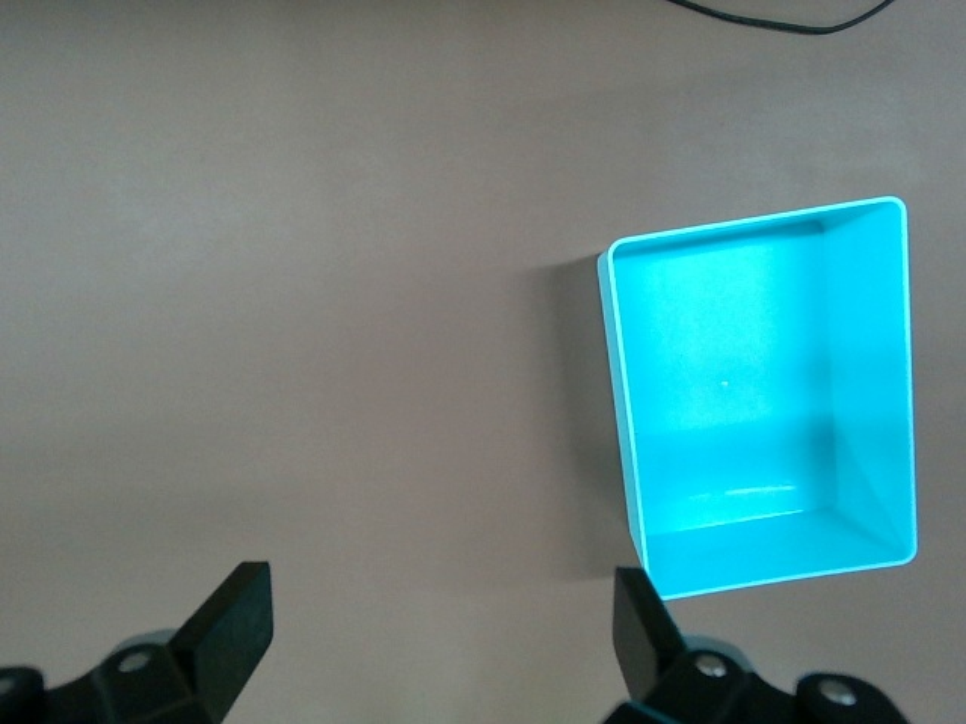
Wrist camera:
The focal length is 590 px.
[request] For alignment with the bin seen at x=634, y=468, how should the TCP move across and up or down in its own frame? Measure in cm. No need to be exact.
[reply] right: 14 cm, then down: 7 cm
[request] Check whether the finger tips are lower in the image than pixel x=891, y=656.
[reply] no
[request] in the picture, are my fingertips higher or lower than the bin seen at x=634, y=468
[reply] lower
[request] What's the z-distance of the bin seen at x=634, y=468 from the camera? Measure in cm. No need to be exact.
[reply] roughly 51 cm
